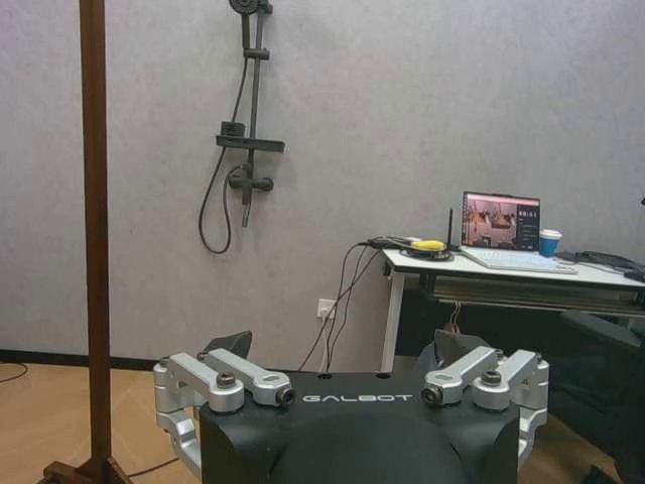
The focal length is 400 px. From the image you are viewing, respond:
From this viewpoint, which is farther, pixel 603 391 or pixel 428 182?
pixel 428 182

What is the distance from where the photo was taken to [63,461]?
1319mm

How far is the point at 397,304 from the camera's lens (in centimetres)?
163.0

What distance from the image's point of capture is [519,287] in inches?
57.55

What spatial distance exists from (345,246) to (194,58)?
3.418ft

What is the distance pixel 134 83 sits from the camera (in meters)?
1.688

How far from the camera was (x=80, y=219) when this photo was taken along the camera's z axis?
1.784m

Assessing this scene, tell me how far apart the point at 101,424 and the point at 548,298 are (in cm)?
152.0

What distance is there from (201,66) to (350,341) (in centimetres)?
140.6

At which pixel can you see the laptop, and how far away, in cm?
(499, 221), 165.0 cm

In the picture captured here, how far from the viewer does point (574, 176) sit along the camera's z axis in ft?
5.962

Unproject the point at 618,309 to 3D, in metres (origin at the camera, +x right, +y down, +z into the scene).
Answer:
(1.123, 0.236, 1.510)

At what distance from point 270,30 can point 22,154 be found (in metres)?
1.210

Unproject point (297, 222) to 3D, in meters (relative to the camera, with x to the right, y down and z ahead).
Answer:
(-0.123, -0.115, 1.817)

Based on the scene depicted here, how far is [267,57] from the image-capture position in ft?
5.331

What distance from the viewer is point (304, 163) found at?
177.1 cm

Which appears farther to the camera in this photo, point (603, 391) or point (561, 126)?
point (561, 126)

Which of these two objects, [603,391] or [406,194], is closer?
[603,391]
